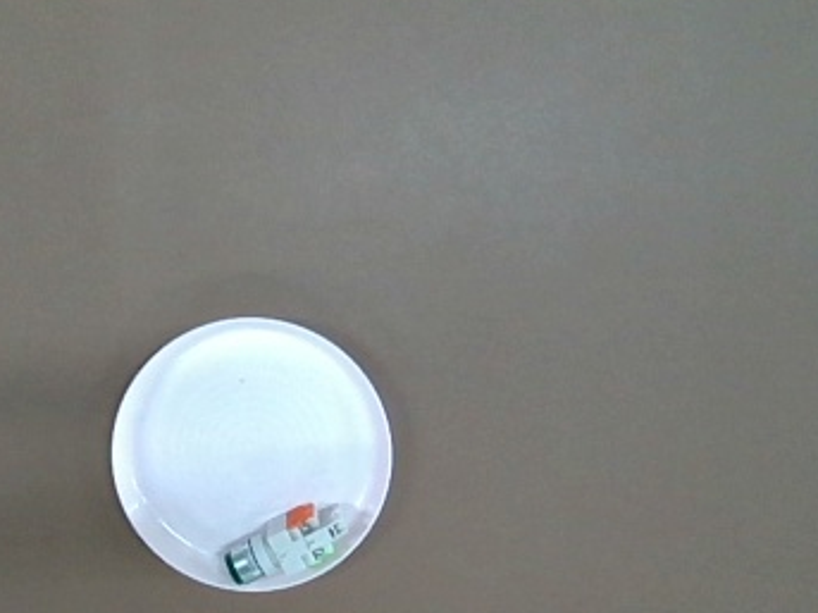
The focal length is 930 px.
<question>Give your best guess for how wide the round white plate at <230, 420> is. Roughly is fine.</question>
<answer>Best guess: 19 cm.</answer>
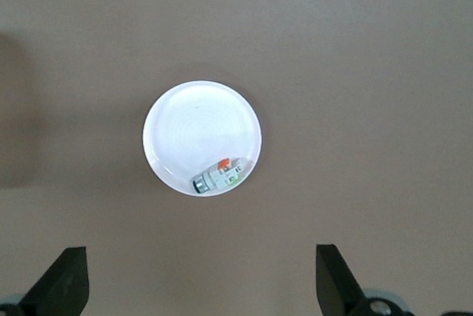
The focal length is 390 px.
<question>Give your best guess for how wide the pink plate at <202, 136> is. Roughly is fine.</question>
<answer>Best guess: 19 cm.</answer>
